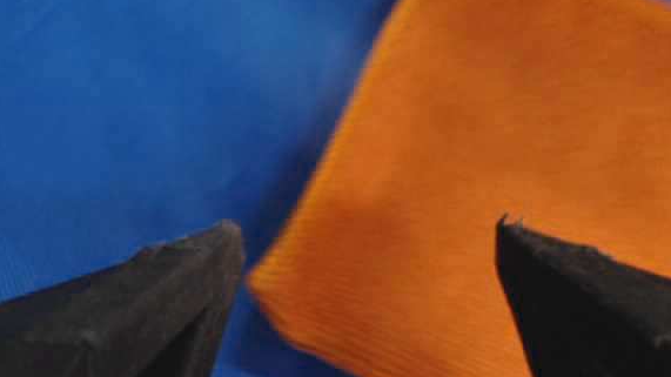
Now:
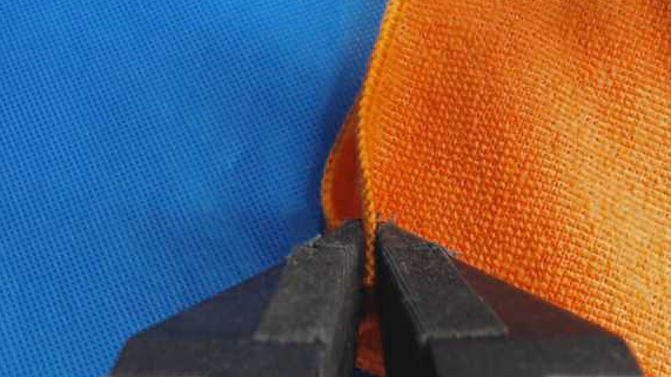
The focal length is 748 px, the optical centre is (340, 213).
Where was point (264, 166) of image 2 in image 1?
[249, 198]
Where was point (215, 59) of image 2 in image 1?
[212, 109]
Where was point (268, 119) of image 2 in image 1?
[254, 160]
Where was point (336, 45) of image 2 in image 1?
[313, 104]
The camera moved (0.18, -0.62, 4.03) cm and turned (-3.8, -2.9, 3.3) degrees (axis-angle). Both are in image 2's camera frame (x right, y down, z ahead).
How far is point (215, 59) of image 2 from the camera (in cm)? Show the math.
Match in image 1: (212, 109)
Lens distortion: small
Corrected for the turn = (212, 109) rotated by (3.8, 2.9, -3.3) degrees = (242, 65)
Shift in x = 242 - 215 = 27 px
Pixels from centre = 242 - 340 = -98 px
Depth = (focal length · move right - pixels from centre · move ahead) / shift = (748 · 0.18 - (-98) · 4.03) / 27 = (134.64 - (-394.94)) / 27 = 529.58 / 27 = 19.6 cm
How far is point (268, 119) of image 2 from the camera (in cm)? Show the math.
Match in image 1: (254, 160)
Lens distortion: small
Corrected for the turn = (254, 160) rotated by (3.8, 2.9, -3.3) degrees = (287, 114)
Shift in x = 287 - 268 = 19 px
Pixels from centre = 287 - 340 = -53 px
Depth = (focal length · move right - pixels from centre · move ahead) / shift = (748 · 0.18 - (-53) · 4.03) / 19 = (134.64 - (-213.59)) / 19 = 348.23 / 19 = 18.3 cm
